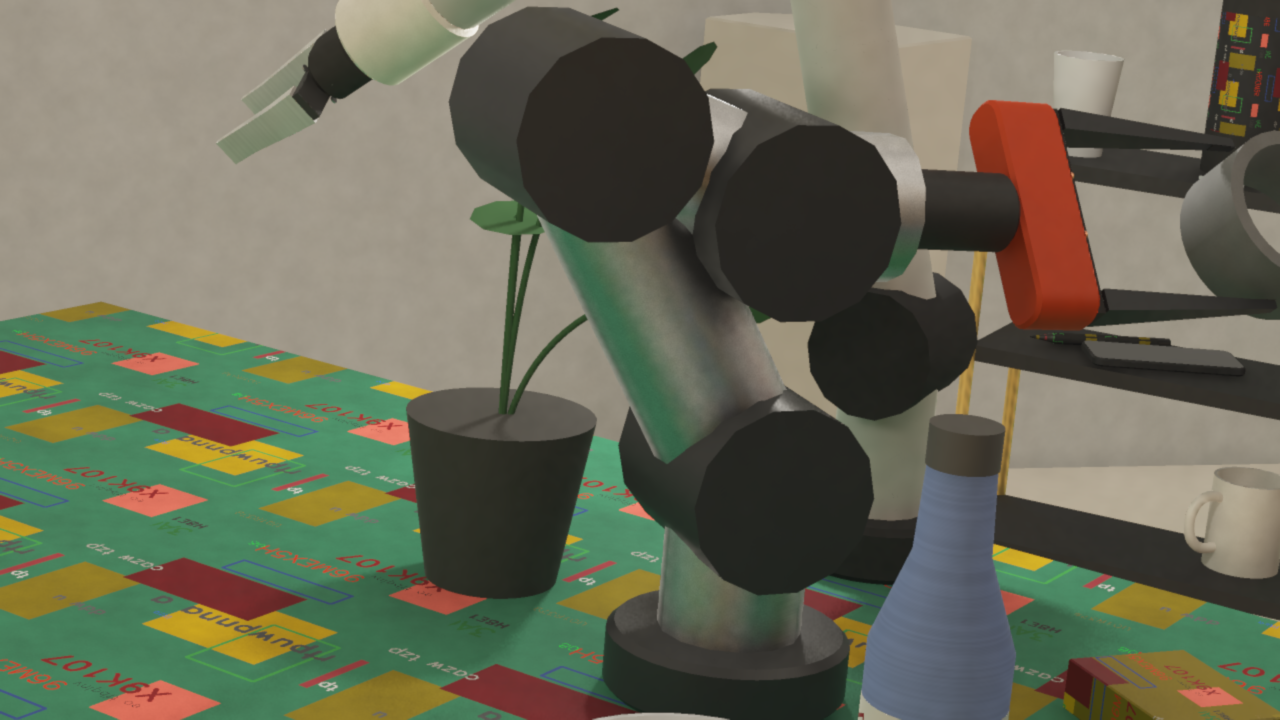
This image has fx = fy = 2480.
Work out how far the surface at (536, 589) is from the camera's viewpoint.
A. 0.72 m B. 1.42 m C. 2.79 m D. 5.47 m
B.
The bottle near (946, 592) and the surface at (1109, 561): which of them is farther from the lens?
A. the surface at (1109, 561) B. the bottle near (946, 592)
A.
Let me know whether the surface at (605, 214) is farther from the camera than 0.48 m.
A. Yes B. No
A.
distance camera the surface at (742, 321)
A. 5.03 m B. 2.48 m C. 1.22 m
C.
